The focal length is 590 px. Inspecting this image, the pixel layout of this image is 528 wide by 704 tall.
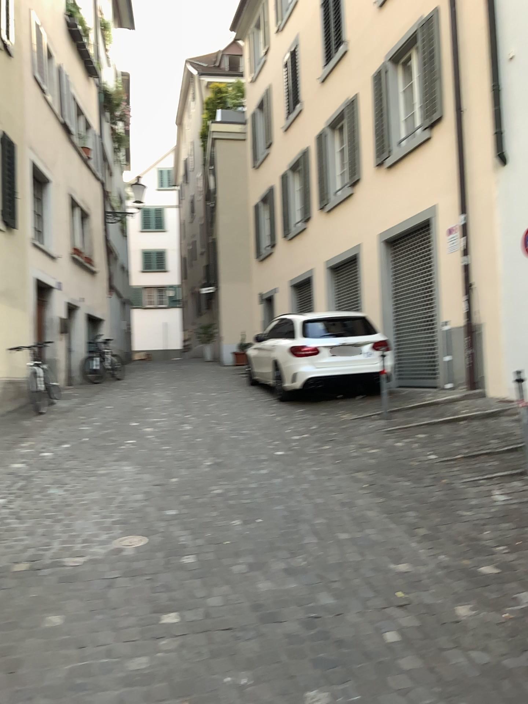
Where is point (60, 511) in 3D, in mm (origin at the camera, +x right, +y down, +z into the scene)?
(-1391, 1098, 4004)

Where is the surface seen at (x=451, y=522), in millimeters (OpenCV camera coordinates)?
(1185, 1100, 3754)

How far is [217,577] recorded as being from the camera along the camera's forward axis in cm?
301

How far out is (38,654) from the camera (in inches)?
93.0

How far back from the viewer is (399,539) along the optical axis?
3.49 m

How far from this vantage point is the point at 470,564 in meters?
3.14

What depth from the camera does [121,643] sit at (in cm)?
243

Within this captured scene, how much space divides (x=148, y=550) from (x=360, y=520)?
4.48 ft

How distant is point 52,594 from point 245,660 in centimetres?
110

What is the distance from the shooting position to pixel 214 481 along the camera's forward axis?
472cm

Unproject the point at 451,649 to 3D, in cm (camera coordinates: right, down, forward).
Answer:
(74, 120, 236)

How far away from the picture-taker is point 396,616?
2.61 meters

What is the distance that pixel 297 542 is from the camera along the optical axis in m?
3.47

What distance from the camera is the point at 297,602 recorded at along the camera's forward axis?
274 centimetres
